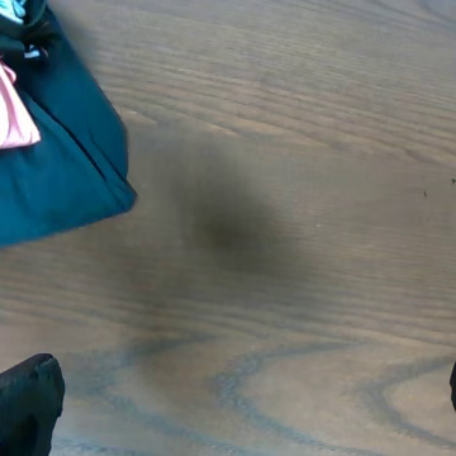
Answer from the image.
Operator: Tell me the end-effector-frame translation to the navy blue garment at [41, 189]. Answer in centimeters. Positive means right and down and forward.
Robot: -14.6, 2.5, 18.8
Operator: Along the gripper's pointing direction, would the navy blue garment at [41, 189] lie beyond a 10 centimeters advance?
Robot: yes
